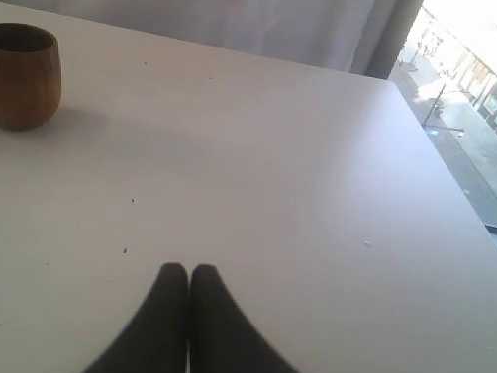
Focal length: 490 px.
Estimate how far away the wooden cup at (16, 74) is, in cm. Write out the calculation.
Real size ~ 9.6 cm
Edge pixels: (16, 24), (16, 130)
Size in the image = 130 - 24 = 106 px
Depth = focal length * real size / size in the image = 490 * 9.6 / 106 = 44.4 cm
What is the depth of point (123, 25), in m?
0.750
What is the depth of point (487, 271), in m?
0.393
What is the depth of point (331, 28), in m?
0.746
